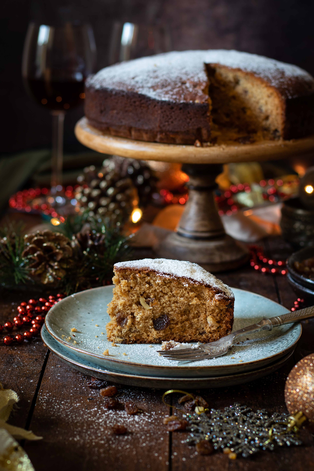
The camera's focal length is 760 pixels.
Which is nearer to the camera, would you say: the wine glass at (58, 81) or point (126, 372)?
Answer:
point (126, 372)
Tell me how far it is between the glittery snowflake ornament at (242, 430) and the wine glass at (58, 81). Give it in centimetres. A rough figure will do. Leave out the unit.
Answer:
53
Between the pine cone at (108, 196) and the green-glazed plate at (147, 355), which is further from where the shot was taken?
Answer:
pine cone
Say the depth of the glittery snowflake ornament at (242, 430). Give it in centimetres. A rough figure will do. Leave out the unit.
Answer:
54
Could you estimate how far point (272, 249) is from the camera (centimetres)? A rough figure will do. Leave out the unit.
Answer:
86
